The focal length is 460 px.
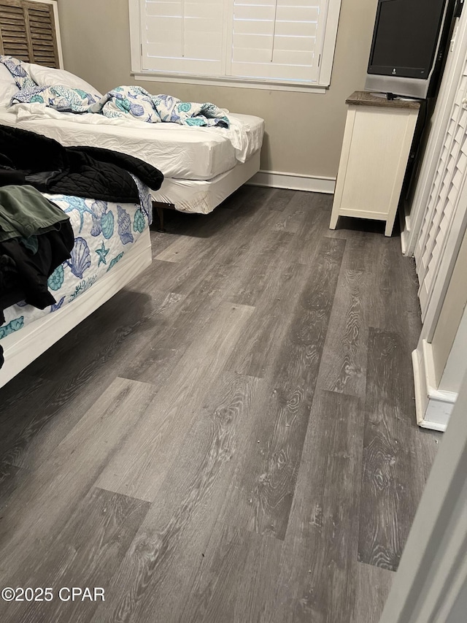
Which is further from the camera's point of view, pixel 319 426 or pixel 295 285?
pixel 295 285

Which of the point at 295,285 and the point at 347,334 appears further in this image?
the point at 295,285

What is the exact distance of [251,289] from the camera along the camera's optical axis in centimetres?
240

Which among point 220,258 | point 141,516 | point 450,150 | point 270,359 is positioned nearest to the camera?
point 141,516

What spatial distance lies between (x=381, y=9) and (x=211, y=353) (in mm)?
2843

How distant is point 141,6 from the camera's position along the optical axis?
399 centimetres

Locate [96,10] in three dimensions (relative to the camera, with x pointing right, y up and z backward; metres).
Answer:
(-1.24, 2.73, -4.14)

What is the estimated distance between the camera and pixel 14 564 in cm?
106

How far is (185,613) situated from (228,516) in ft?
0.83

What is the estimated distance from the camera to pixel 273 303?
2.27 metres

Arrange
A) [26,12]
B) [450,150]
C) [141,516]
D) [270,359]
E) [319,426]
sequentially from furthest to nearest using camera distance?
[26,12] > [450,150] > [270,359] > [319,426] > [141,516]

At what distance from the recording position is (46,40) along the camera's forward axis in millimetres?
4156

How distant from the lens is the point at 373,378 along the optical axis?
1.75 metres

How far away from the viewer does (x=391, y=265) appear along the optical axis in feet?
9.08

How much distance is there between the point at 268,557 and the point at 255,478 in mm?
238

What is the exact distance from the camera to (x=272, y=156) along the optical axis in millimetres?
4211

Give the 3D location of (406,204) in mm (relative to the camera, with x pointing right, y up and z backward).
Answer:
(1312, 812, -3455)

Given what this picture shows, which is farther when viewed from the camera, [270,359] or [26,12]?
[26,12]

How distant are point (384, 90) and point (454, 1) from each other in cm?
61

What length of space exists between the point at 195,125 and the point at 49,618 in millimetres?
2959

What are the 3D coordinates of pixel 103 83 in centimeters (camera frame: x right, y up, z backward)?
(-127, 222, -445)

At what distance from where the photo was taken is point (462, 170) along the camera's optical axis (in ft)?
6.07

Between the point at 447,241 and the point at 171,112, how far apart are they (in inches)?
90.9
